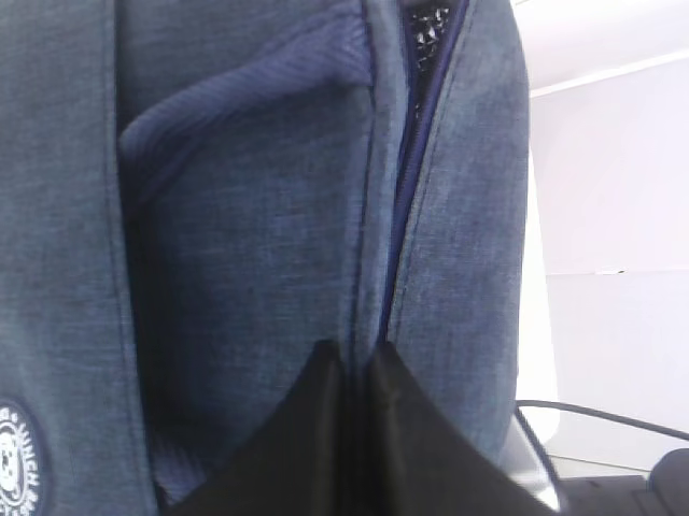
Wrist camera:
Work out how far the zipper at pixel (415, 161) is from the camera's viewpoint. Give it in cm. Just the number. 10.5
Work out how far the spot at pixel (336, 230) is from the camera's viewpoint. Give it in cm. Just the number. 10.6
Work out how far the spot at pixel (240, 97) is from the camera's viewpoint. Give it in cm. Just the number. 11.3
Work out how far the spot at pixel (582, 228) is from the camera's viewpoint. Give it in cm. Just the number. 93.0
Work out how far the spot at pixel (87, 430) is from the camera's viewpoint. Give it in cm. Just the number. 12.0
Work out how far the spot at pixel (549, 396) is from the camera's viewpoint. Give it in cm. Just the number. 68.8
